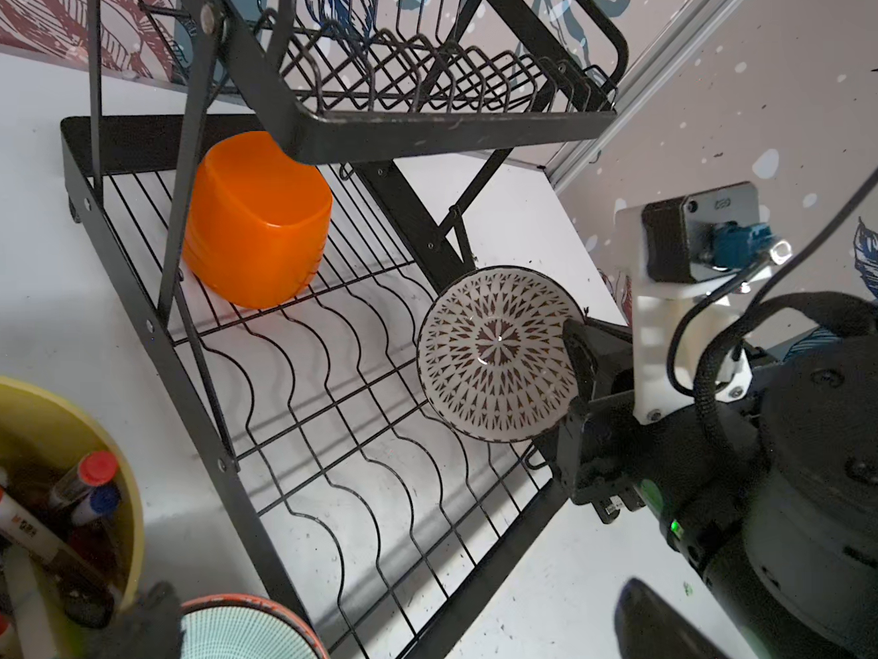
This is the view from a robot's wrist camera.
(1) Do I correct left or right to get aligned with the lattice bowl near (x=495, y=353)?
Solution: right
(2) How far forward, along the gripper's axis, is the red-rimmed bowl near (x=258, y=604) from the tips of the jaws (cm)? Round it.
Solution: 8 cm
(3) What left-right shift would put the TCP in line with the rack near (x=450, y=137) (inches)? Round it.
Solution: right: 1 in
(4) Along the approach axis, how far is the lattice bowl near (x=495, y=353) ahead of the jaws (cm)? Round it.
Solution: 23 cm
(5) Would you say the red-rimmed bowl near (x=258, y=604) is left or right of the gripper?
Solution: left
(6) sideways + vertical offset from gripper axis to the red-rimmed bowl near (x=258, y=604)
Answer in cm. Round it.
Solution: left: 6 cm, then down: 11 cm
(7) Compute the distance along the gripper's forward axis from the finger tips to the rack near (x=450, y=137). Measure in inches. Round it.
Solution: 5 in
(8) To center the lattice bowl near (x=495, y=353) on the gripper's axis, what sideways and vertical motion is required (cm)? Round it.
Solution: right: 8 cm, then down: 6 cm
